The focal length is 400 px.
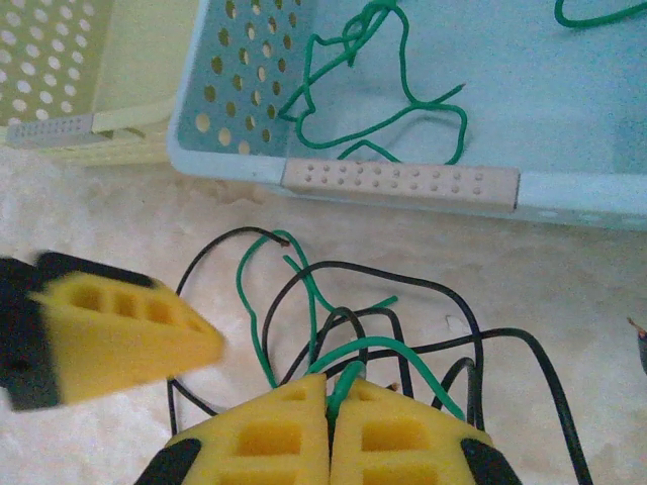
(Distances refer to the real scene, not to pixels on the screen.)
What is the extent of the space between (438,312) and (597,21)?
6.16 inches

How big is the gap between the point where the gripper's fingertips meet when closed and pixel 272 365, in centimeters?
14.2

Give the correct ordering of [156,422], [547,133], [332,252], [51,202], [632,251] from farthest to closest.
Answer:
[51,202], [156,422], [332,252], [547,133], [632,251]

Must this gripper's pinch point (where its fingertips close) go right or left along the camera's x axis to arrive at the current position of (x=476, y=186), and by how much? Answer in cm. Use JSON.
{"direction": "right", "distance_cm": 4.5}

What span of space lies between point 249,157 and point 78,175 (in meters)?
0.260

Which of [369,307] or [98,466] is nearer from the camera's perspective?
[369,307]

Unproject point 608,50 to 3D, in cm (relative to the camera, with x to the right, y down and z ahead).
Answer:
(13.2, -9.1, 18.3)

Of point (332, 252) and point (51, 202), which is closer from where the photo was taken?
point (332, 252)

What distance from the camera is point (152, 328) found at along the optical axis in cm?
13.6

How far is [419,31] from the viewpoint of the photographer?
225 millimetres

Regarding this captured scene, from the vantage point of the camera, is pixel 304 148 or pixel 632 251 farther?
pixel 304 148

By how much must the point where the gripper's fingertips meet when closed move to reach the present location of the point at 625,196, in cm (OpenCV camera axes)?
(7.8, -4.8, 0.9)

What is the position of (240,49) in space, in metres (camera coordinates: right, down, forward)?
(-0.043, -0.101, 0.202)

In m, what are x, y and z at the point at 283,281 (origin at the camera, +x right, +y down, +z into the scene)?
(-0.024, 0.020, 0.235)

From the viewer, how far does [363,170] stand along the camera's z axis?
13.4 cm

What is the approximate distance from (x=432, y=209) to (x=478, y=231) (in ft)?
0.084

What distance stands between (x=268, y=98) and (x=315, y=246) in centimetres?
8.9

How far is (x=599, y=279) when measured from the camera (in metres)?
0.170

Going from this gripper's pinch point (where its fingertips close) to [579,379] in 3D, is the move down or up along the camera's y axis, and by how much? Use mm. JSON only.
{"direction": "down", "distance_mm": 21}

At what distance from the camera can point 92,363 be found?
0.447ft

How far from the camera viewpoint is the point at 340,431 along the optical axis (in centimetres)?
6.6

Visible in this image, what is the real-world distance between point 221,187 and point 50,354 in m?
0.161

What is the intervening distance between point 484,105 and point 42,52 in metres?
0.328

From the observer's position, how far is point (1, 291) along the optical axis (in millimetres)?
112

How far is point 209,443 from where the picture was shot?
63 mm

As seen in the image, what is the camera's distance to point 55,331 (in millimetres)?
121

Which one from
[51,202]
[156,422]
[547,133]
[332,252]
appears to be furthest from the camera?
[51,202]
